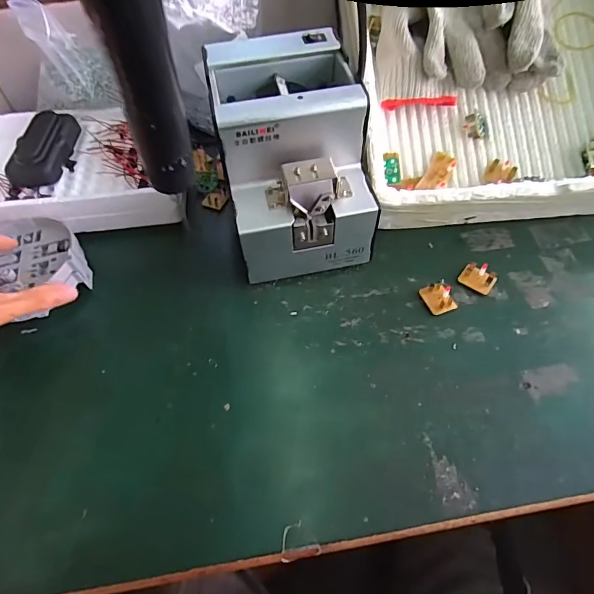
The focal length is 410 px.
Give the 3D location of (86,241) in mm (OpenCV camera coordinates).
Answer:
(-219, -58, 428)

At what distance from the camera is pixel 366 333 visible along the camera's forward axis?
0.37 metres

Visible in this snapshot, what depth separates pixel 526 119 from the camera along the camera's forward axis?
1.473ft

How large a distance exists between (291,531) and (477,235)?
33.4cm

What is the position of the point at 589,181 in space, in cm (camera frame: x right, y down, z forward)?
(26.4, -10.4, 37.1)

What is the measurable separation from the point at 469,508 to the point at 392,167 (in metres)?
0.31

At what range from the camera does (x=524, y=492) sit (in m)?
0.30

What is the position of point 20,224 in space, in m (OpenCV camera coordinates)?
(-0.281, -0.074, 0.419)

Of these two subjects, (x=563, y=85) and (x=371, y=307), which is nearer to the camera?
(x=371, y=307)

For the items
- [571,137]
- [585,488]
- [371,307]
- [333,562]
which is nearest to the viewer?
[585,488]

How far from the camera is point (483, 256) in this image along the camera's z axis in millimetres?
418

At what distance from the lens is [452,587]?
1.510 ft

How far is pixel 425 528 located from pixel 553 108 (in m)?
0.45

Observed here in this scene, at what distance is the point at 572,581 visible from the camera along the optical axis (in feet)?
2.91

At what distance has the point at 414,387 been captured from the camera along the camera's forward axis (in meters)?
0.34

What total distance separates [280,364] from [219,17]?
0.38 meters

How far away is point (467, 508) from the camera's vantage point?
293 mm

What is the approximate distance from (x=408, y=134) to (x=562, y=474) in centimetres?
35.0

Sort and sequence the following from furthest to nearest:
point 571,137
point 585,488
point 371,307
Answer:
point 571,137 → point 371,307 → point 585,488

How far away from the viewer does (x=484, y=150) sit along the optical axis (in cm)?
44.1

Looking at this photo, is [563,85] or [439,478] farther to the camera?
[563,85]

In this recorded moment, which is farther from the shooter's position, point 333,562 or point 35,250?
point 333,562

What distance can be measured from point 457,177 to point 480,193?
0.08 m
